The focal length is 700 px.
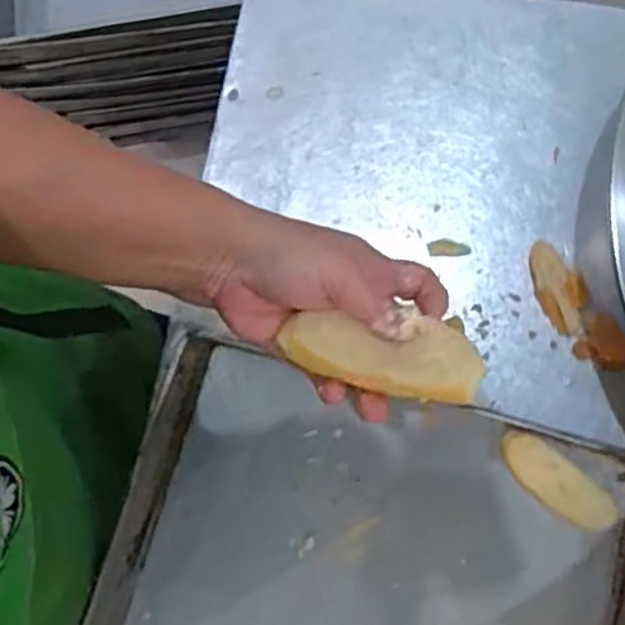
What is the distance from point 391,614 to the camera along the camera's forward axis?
58.1 centimetres

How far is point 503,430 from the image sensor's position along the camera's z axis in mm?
555

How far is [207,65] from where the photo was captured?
910 mm

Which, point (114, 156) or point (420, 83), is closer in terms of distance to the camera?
point (114, 156)

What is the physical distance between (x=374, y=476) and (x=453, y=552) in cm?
8.2

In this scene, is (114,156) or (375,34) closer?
(114,156)

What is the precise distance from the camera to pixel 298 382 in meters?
0.588

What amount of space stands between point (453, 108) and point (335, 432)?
28.8 centimetres

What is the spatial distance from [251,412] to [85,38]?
0.490m

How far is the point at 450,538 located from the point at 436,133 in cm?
32.5

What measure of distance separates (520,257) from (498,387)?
107mm

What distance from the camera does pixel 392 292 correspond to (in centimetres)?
39.5

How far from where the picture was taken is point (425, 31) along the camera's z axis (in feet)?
1.941

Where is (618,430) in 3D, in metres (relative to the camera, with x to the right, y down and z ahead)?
(0.239, 0.092, 0.545)

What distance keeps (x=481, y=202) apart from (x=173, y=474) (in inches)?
12.97

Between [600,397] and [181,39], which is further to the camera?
[181,39]

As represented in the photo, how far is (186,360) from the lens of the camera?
1.847 ft

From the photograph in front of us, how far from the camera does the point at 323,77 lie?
602mm

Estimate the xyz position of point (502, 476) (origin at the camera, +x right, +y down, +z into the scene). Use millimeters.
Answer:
(149, 124, 560)

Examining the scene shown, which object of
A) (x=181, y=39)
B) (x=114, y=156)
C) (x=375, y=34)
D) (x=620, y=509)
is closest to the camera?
(x=114, y=156)

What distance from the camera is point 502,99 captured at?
58.2cm

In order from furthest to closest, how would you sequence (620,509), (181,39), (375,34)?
(181,39) > (375,34) > (620,509)

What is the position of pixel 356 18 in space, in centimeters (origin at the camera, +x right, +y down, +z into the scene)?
(3.9, -26.4, 60.0)
